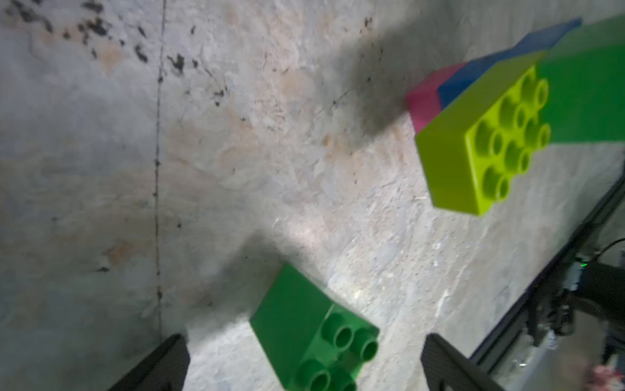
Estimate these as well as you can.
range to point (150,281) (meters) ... 0.09
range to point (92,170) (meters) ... 0.08
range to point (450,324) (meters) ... 0.21
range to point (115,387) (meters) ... 0.06
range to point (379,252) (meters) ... 0.15
